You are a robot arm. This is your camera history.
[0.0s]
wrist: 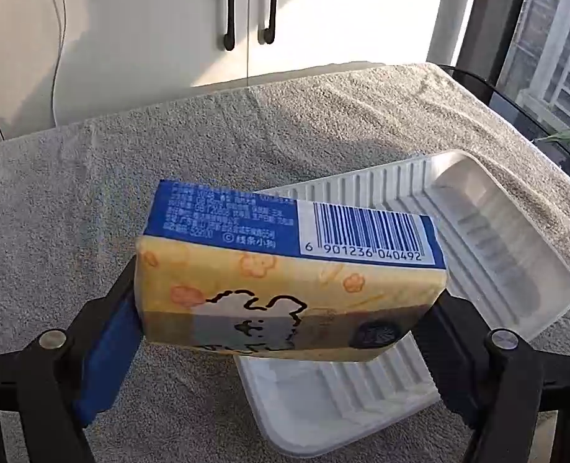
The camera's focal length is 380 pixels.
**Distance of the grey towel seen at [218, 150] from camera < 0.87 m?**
yes

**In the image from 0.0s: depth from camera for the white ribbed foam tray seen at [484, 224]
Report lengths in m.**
0.326 m

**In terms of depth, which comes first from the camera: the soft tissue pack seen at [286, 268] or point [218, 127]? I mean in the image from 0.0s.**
the soft tissue pack seen at [286, 268]

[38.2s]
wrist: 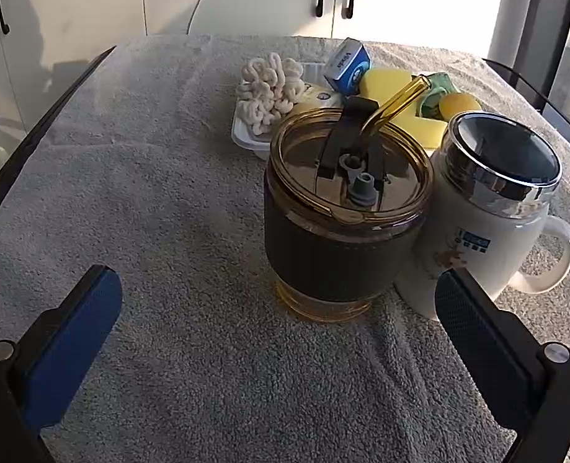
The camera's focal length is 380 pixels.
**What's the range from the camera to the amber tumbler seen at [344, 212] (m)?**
0.163 m

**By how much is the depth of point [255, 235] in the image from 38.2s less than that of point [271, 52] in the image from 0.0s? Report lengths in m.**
0.228 m

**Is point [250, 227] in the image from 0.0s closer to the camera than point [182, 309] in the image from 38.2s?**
yes

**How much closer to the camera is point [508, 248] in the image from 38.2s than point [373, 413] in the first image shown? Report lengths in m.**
0.037 m

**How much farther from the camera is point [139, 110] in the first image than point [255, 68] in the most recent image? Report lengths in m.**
0.067 m

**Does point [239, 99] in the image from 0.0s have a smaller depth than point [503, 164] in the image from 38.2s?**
no

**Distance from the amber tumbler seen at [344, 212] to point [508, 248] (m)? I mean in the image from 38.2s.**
0.102 m

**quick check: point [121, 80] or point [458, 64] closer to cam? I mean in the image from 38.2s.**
point [121, 80]

